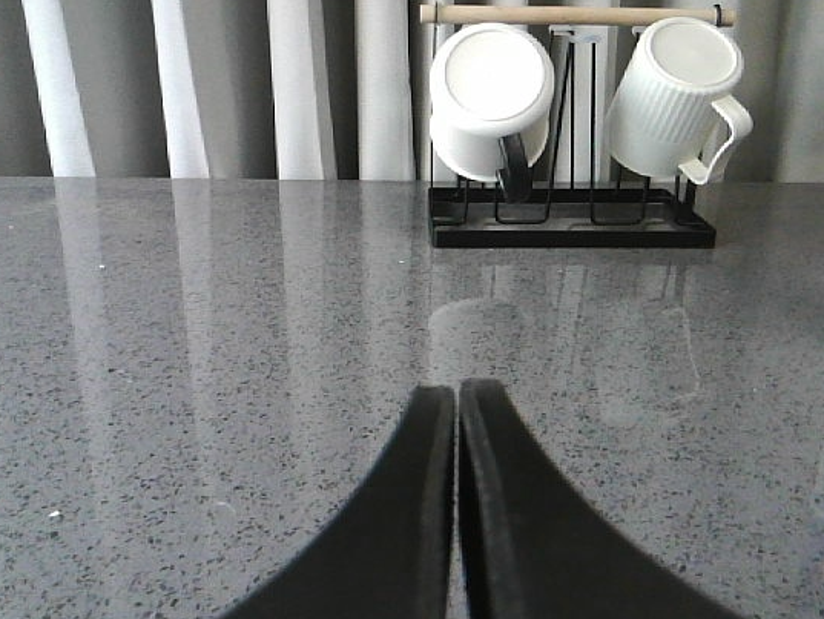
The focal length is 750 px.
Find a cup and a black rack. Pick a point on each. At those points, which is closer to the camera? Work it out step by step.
Cup: at (674, 97), depth ~ 52.7 cm
Black rack: at (626, 212), depth ~ 66.8 cm
Comparison: 52.7 < 66.8
Closer to the camera: cup
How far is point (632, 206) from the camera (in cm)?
68.9
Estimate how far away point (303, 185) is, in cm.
73.9
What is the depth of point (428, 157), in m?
0.768
